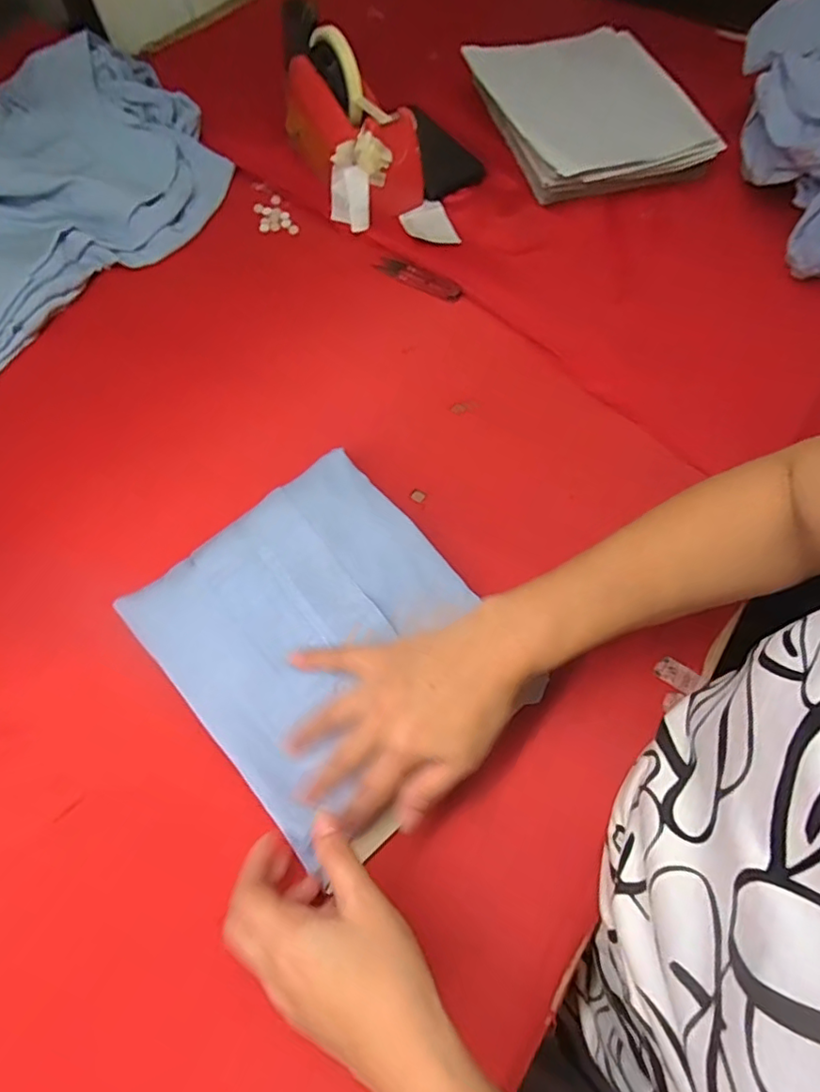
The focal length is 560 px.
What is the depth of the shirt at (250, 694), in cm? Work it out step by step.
Opposite edges: (119, 597), (317, 870)
Physical size ~ 23.9 cm
Apparent size = sqrt((317 - 119)**2 + (870 - 597)**2) = 337 px
Distance = focal length * physical size / apparent size = 560 * 23.9 / 337 = 39.7 cm
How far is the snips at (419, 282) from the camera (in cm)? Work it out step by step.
Opposite edges: (380, 261), (461, 297)
Physical size ~ 9.3 cm
Apparent size = sqrt((461 - 380)**2 + (297 - 261)**2) = 89 px
Distance = focal length * physical size / apparent size = 560 * 9.3 / 89 = 58.5 cm
